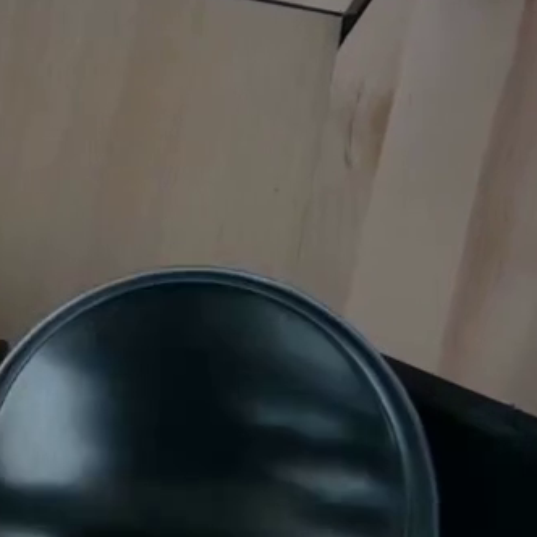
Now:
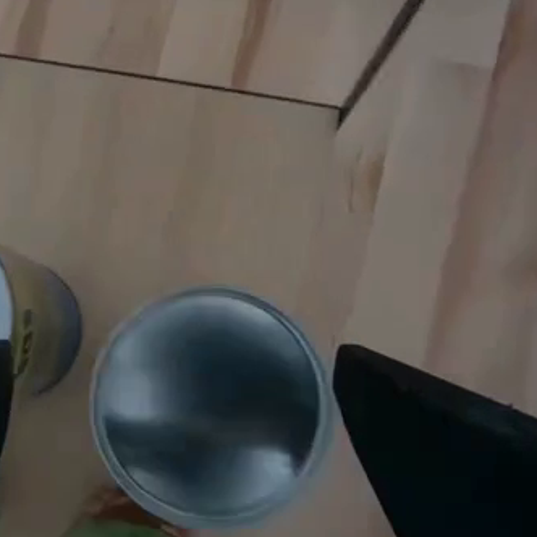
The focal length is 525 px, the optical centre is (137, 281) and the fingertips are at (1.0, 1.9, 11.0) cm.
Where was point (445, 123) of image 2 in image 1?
[470, 50]
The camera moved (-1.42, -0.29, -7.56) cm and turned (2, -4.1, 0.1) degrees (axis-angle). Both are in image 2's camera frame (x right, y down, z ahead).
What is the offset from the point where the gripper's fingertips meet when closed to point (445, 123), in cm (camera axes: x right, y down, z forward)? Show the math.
In image 1: (470, 50)
Lens distortion: small
Without the rotation = (470, 50) rotated by (-2, 4.1, -0.1) degrees = (519, 60)
Parallax in x = 519 - 445 = 74 px
Pixels from centre = 519 - 137 = 382 px
Depth = (focal length * move right - pixels from centre * move ahead) / parallax = (525 * (-1.42) - 382 * (-7.56)) / 74 = (-745.5 - (-2887.92)) / 74 = 2142.42 / 74 = 29.0 cm
Right of the camera ≈ 17.2 cm
Down from the camera ≈ -8.8 cm
From the fingertips = (right, down, depth) - fingertips = (17.2, -8.8, 29.0) - (1.0, 1.9, 11.0) = (16.2, -10.7, 18.0) cm
Would closing now pinch that exact spot? no
